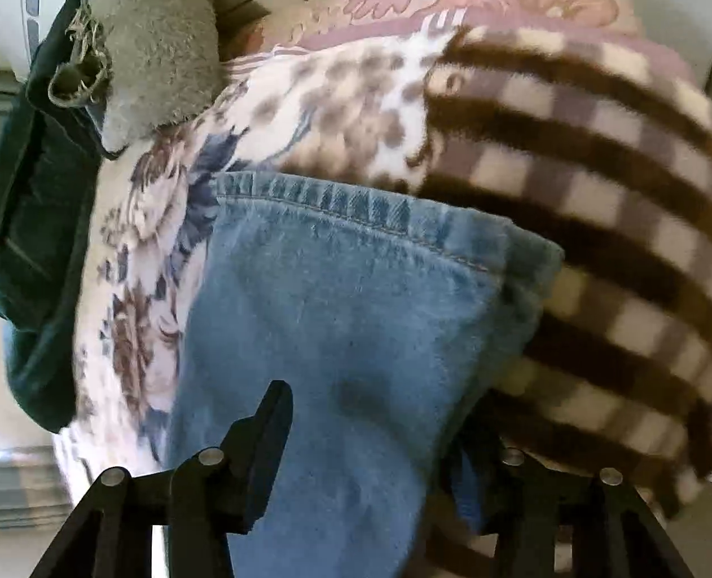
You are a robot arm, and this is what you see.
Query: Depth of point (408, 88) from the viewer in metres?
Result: around 0.153 metres
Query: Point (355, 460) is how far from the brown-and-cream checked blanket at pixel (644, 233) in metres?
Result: around 0.151 metres
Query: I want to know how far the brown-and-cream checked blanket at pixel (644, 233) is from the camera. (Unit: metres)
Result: around 0.093 metres
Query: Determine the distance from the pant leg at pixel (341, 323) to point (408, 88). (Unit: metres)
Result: around 0.122 metres
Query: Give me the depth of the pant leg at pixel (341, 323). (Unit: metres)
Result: around 0.152 metres
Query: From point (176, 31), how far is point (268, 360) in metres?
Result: around 0.396 metres
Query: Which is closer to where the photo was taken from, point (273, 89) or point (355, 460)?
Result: point (355, 460)
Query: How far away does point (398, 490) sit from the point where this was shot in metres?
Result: around 0.121 metres
